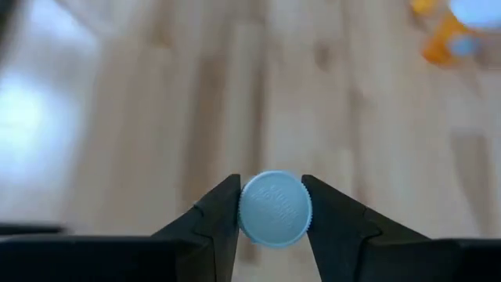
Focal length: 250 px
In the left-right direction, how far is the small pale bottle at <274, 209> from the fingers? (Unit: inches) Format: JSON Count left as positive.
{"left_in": 0.1}
